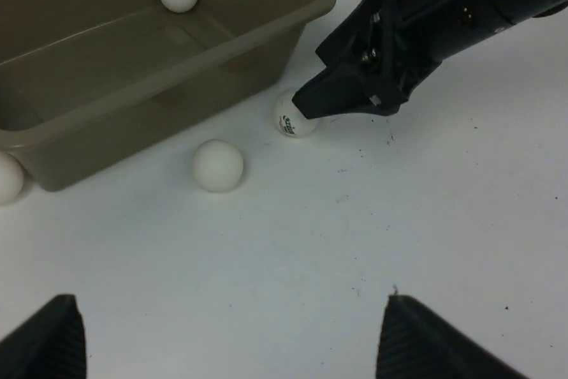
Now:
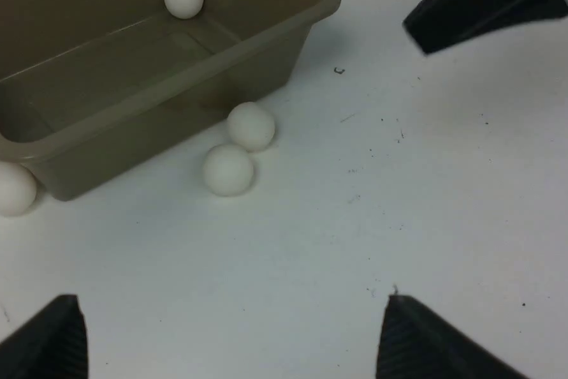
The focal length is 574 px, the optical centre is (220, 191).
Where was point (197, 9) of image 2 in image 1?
[192, 4]
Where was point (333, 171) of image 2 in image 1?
[322, 170]
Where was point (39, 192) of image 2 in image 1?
[27, 182]
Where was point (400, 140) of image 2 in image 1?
[390, 141]
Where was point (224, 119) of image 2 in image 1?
[215, 115]
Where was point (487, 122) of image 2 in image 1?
[476, 126]
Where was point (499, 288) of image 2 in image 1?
[483, 292]
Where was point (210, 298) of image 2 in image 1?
[197, 293]
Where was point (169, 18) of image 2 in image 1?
[163, 11]
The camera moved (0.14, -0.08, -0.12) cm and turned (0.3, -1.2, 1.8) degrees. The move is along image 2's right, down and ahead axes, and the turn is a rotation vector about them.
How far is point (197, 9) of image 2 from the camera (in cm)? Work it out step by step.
Same point in image 1: (192, 4)
Lens distortion: small
With the camera's turn undone = (192, 4) rotated by (-0.3, 1.2, -1.8) degrees = (198, 8)
Parallax in x = 198 - 197 = 1 px, too small to triangulate
Depth: about 58.9 cm
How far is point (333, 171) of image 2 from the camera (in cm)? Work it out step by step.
Same point in image 1: (322, 170)
Lens distortion: small
With the camera's turn undone = (322, 170) rotated by (-0.3, 1.2, -1.8) degrees = (334, 170)
Parallax in x = 334 - 333 = 1 px, too small to triangulate
Depth: about 47.1 cm
